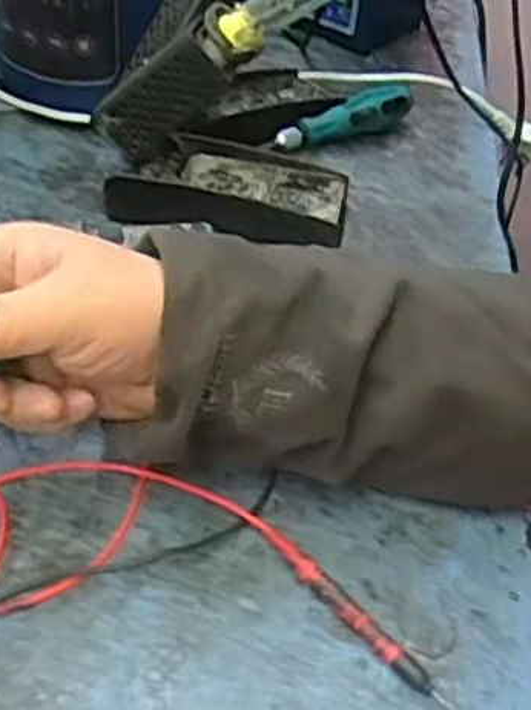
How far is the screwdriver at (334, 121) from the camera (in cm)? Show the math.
Edges: (277, 132), (413, 104)
True span across the view ≈ 10.9 cm
Apparent span = √((413 − 277)² + (132 − 104)²) = 139 px
Focal length ≈ 920 px
Distance = focal length × true span / apparent span = 920 × 10.9 / 139 = 72.1 cm
